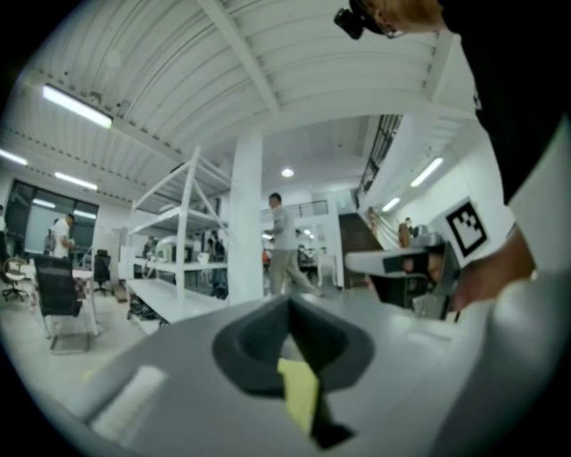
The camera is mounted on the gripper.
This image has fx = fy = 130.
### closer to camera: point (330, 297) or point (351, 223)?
point (330, 297)

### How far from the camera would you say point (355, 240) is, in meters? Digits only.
3.97

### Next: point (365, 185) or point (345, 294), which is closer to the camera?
point (345, 294)

